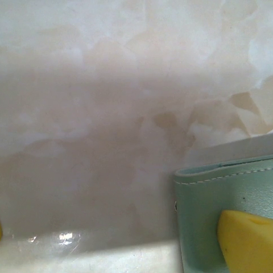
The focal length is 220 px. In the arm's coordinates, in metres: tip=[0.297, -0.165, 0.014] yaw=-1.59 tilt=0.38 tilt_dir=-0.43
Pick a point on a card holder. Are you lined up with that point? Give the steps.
Card holder: pixel (233, 187)
Spot straight below the gripper: (104, 215)
Offset right in the image: about 0.051 m
Offset up in the image: about 0.014 m
Image right, in the arm's axes = (cos(yaw), sin(yaw)) = (cos(-1.59), sin(-1.59)) = (-0.019, -1.000)
Image up, in the arm's axes = (-sin(yaw), cos(yaw)) = (1.000, -0.019)
Move = offset right * image right + offset up * image up = 0.051 * (-0.019, -1.000) + 0.014 * (1.000, -0.019) = (0.013, -0.051) m
Target = tip + move = (0.297, -0.165) + (0.013, -0.051) = (0.310, -0.216) m
Distance to move = sqrt(0.013^2 + (-0.051)^2) = 0.053 m
Lined up (within 0.02 m)? 0.053 >= 0.02, so no
